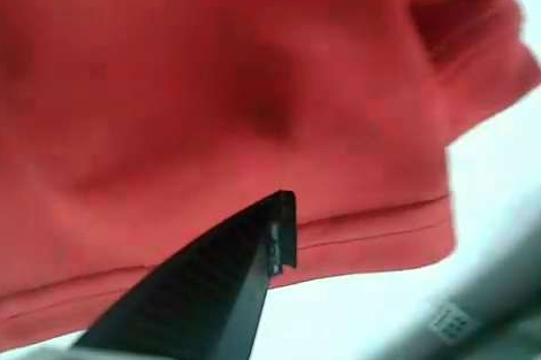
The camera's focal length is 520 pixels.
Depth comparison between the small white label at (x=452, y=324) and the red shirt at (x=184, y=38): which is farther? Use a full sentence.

Of the small white label at (x=452, y=324) and the red shirt at (x=184, y=38), the one farther from the camera is the small white label.

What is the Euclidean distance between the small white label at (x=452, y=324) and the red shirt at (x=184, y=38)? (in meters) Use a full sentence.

The real-world distance between the small white label at (x=452, y=324) and the red shirt at (x=184, y=38) is approximately 0.14 meters.

